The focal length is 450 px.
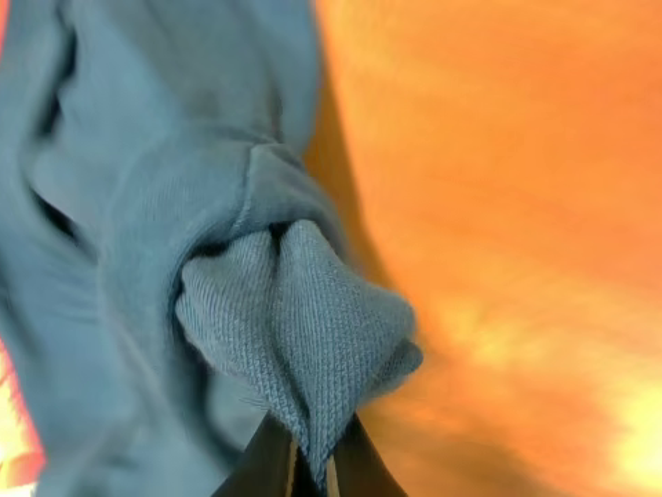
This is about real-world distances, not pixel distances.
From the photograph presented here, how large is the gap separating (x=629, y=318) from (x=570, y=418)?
8.7cm

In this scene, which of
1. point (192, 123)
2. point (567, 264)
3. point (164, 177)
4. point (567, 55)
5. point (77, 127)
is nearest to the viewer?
point (164, 177)

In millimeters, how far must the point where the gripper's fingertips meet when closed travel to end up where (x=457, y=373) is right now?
255

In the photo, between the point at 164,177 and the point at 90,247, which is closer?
the point at 164,177

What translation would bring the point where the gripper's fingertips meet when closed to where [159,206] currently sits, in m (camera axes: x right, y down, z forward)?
(-0.079, -0.054, 0.117)

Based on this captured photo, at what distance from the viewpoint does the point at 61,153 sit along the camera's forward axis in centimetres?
30.5

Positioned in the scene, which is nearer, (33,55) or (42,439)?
(42,439)

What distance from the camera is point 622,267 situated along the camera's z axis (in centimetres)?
34.1

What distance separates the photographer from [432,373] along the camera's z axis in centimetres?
32.5

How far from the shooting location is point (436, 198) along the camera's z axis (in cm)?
35.1

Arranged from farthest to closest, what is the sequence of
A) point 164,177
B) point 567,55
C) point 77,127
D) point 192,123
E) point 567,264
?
point 567,55 → point 567,264 → point 77,127 → point 192,123 → point 164,177

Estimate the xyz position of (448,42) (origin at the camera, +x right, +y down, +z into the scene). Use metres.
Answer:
(0.099, -0.173, 0.377)

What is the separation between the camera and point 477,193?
0.352m

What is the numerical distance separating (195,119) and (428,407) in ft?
0.843

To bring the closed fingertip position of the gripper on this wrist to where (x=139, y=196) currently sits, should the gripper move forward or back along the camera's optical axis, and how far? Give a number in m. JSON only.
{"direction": "forward", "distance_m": 0.131}

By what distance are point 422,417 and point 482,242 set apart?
0.448 ft

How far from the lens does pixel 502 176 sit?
0.355 metres

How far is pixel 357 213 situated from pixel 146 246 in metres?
0.180

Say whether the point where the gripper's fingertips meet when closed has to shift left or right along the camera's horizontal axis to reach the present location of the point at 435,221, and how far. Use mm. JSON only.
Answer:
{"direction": "right", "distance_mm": 84}

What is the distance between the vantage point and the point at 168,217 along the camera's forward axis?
0.674 feet

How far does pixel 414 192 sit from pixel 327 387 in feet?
0.923

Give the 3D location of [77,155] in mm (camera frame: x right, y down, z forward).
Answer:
(-175, -64, 301)

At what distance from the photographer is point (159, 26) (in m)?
0.337

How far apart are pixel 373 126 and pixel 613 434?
286mm

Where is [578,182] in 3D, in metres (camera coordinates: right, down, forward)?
(0.193, -0.051, 0.354)

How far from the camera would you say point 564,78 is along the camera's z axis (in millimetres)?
372
